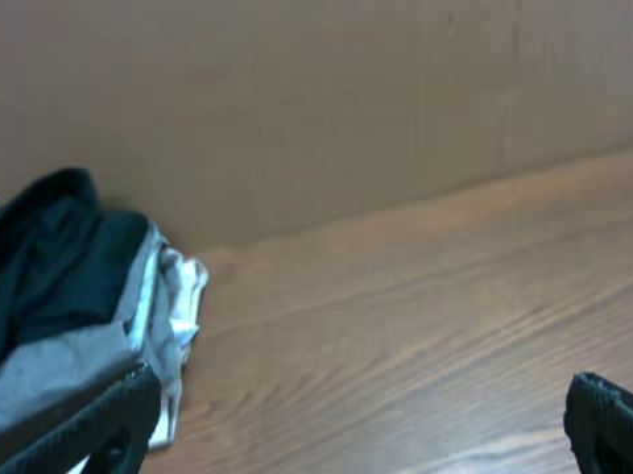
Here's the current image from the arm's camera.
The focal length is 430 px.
1. gripper pushed 110 millimetres where it points... still short of the grey garment located at (1, 394)?
Yes
2. The black fabric located at (37, 263), left or right of the fingertips, and how much (mm)? Number only. Use signs: + is right.
-303
3. Across and up/down, how far is the grey garment located at (1, 394) from where the TCP is pointing (mm)? Number only. Positive means right and down.
[-295, 194]
4. Distance from the jaw tips to the black fabric located at (37, 263) along the approach axis (mm)? Number only.
270
